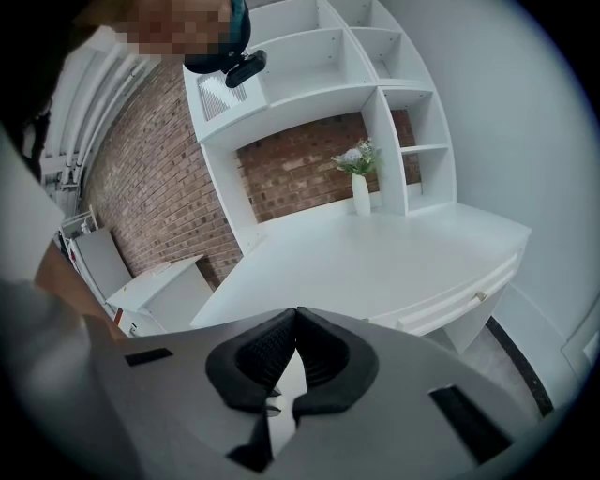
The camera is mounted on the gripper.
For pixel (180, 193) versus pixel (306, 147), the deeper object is pixel (180, 193).
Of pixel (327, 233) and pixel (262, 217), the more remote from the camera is pixel (262, 217).
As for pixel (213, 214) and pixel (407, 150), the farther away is pixel (213, 214).
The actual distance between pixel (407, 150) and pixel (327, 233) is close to 44 centimetres.
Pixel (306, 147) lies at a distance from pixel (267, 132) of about 21 centimetres.
